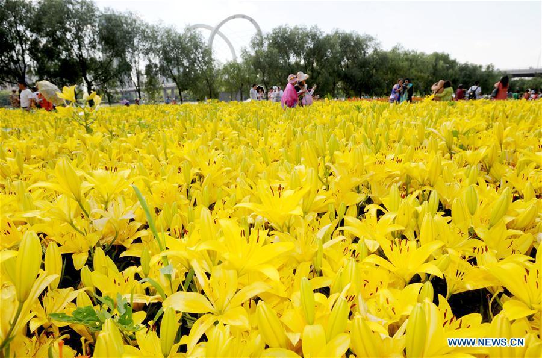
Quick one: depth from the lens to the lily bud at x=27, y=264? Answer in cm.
52.5 cm
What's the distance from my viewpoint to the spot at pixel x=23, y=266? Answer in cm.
52.3 cm
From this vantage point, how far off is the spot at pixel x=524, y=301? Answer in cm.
52.3 cm
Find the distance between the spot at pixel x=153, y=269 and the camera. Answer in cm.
58.7 cm
